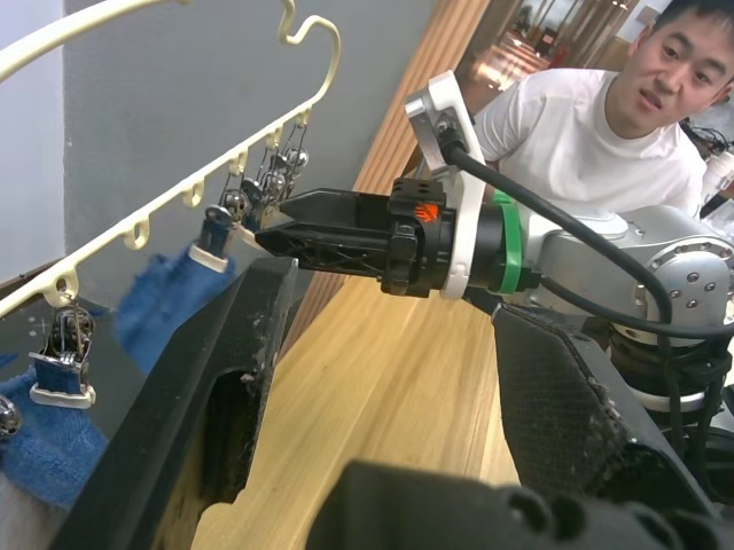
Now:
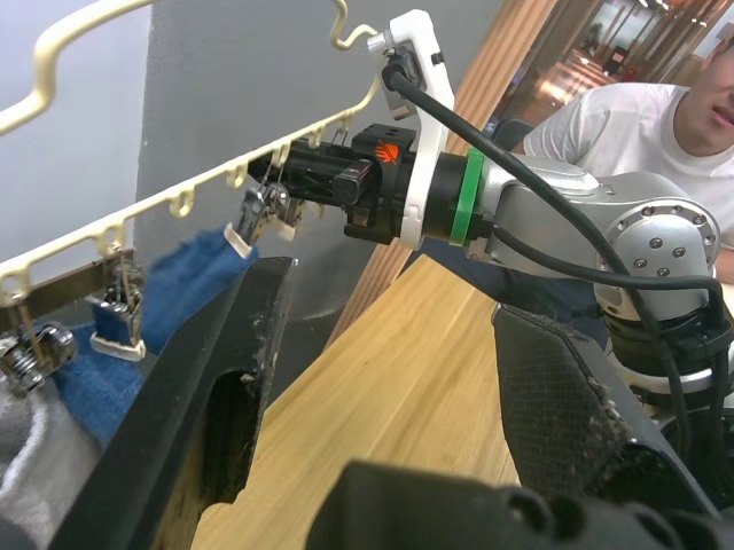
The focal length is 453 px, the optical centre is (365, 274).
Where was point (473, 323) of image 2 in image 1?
[429, 316]
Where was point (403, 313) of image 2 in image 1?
[358, 311]
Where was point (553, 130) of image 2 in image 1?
[493, 116]
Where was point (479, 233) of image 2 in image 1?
moved
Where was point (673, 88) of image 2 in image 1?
[603, 73]
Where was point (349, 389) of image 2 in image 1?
[310, 395]
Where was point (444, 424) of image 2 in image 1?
[408, 422]
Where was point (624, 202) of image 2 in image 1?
moved
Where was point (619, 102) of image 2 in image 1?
[554, 88]
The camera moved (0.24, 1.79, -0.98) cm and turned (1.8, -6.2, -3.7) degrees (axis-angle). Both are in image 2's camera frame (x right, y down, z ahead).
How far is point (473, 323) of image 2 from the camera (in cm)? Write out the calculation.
In image 1: (429, 316)
Lens distortion: small
With the camera's turn undone = (429, 316) rotated by (-1.8, 6.2, 3.7) degrees = (477, 337)
Parallax in y = 337 - 323 = 14 px
Pixels from centre = 337 - 274 = 63 px
Depth = (focal length * move down - pixels from centre * move ahead) / parallax = (453 * 1.79 - 63 * (-0.98)) / 14 = (810.87 - (-61.74)) / 14 = 872.61 / 14 = 62.3 cm
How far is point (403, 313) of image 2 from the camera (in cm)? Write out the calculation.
In image 1: (358, 311)
Lens distortion: small
With the camera's turn undone = (358, 311) rotated by (-1.8, 6.2, 3.7) degrees = (404, 327)
Parallax in y = 327 - 313 = 14 px
Pixels from centre = 327 - 274 = 53 px
Depth = (focal length * move down - pixels from centre * move ahead) / parallax = (453 * 1.79 - 53 * (-0.98)) / 14 = (810.87 - (-51.94)) / 14 = 862.81 / 14 = 61.6 cm
